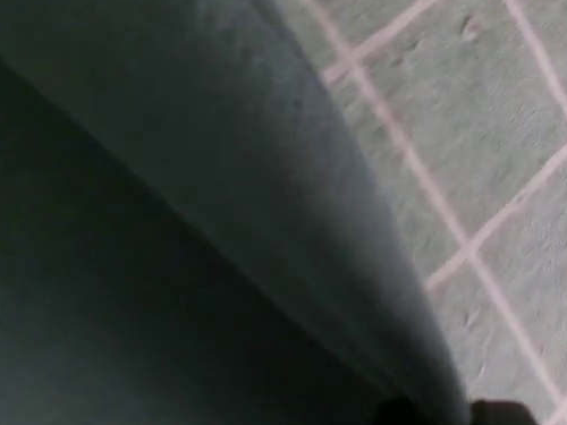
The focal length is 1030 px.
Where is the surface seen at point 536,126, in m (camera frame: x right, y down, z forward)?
(0.056, -0.019, 0.223)

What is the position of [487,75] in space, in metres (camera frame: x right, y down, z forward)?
(0.044, -0.030, 0.218)

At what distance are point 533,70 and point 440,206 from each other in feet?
0.12

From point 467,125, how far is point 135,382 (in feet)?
0.28

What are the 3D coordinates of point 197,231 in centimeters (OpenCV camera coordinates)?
(-1.6, 0.4, 19.3)

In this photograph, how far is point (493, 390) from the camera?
224 mm

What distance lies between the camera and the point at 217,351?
19.5 centimetres

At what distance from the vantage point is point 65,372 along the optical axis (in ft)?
0.62

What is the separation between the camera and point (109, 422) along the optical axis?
7.53 inches

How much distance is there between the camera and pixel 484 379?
0.22 meters

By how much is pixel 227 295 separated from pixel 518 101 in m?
0.08

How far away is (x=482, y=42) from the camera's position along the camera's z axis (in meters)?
0.22

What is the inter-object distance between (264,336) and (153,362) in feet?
0.07

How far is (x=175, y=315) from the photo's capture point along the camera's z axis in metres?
0.19

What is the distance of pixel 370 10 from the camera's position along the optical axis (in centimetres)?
20.9

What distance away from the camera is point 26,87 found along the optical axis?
183 mm
